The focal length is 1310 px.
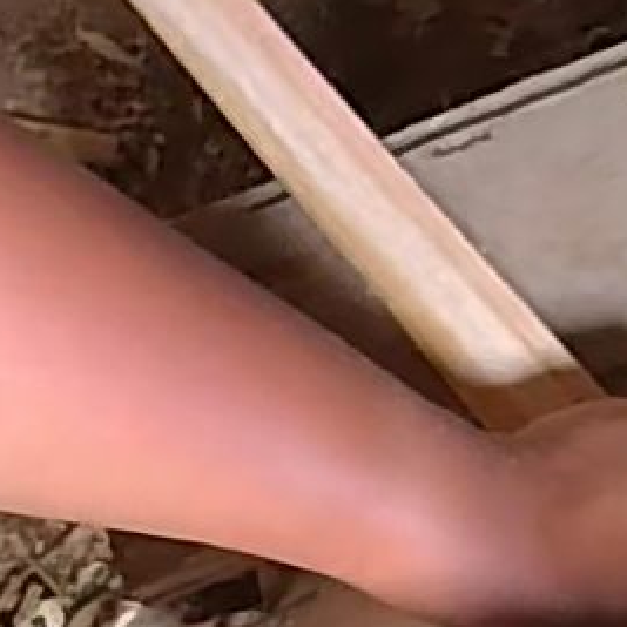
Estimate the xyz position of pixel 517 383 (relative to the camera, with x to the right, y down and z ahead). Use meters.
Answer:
(0.069, 0.024, 0.437)

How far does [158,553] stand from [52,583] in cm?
16.1

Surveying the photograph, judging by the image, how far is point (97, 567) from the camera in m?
0.613

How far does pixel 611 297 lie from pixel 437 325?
62 mm

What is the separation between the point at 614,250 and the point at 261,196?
138 mm

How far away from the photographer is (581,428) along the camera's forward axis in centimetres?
40.1

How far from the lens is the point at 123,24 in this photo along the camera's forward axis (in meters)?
0.795

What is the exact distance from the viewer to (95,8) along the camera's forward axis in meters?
0.821

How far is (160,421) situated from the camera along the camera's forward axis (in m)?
0.334

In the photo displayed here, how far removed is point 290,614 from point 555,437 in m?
0.180

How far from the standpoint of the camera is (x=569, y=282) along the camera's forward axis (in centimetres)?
45.9

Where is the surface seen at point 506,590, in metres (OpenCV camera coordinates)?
(0.056, 0.081, 0.375)

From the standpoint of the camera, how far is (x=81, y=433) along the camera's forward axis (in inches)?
12.90

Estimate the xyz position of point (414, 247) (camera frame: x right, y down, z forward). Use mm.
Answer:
(35, -23, 459)

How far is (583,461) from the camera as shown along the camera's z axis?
392 mm

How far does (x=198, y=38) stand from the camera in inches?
19.93
